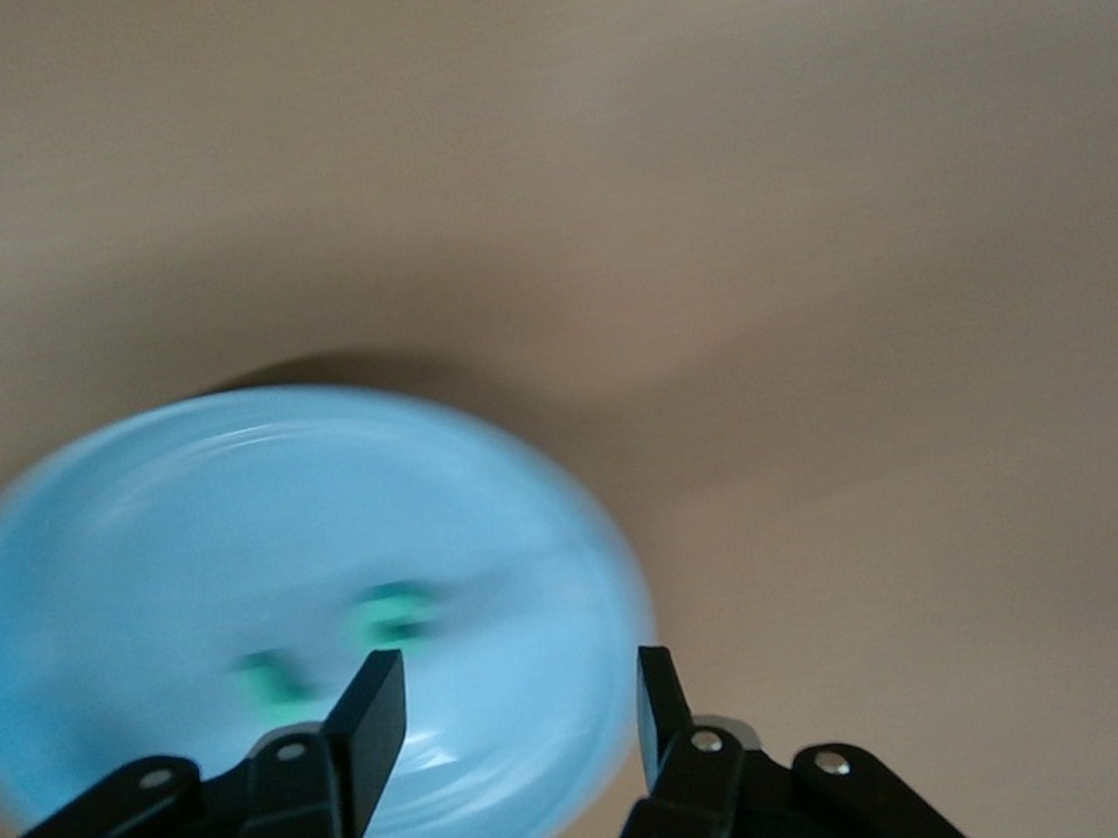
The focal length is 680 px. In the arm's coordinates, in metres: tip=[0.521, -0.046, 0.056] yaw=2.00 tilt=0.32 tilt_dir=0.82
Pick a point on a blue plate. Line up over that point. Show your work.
Blue plate: pixel (212, 557)
Spot straight below the gripper: (508, 554)
Offset right in the picture ≈ -0.090 m
Offset up in the picture ≈ 0.007 m
Picture right, in the arm's axes = (cos(yaw), sin(yaw)) = (cos(2.00), sin(2.00)) = (-0.416, 0.909)
Picture up, in the arm's axes = (-sin(yaw), cos(yaw)) = (-0.909, -0.416)
Move = offset right × picture right + offset up × picture up = -0.090 × (-0.416, 0.909) + 0.007 × (-0.909, -0.416) = (0.031, -0.085) m
Target = tip + move = (0.521, -0.046) + (0.031, -0.085) = (0.552, -0.131) m
Distance to move = √(0.031² + (-0.085)²) = 0.090 m
Already lined up (within 0.02 m)? 0.090 ≥ 0.02, so no
